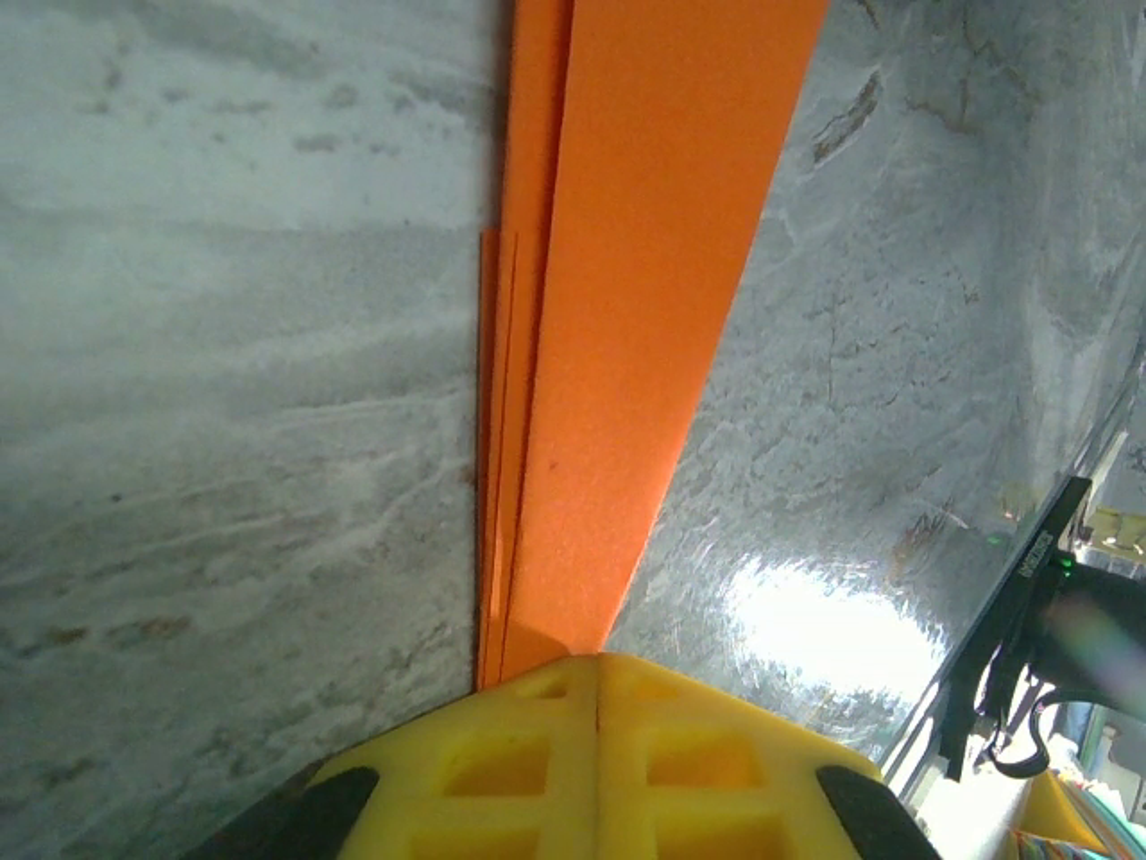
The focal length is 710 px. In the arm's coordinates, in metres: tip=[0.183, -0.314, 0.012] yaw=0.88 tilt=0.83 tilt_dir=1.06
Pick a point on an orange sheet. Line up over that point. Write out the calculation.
Orange sheet: pixel (670, 117)
Spot straight below the gripper: (578, 687)
Offset right in the picture ≈ 0.010 m
Offset up in the picture ≈ 0.071 m
Picture right, in the arm's axes = (cos(yaw), sin(yaw)) = (cos(0.88), sin(0.88)) = (0.637, 0.771)
Picture up, in the arm's axes = (-sin(yaw), cos(yaw)) = (-0.771, 0.637)
Move = offset right · picture right + offset up · picture up = 0.010 · (0.637, 0.771) + 0.071 · (-0.771, 0.637) = (-0.048, 0.053) m
Target = tip + move = (0.183, -0.314) + (-0.048, 0.053) = (0.135, -0.261) m
Length of the move = √((-0.048)² + 0.053²) = 0.072 m
Already lined up (within 0.02 m)? 0.072 ≥ 0.02, so no
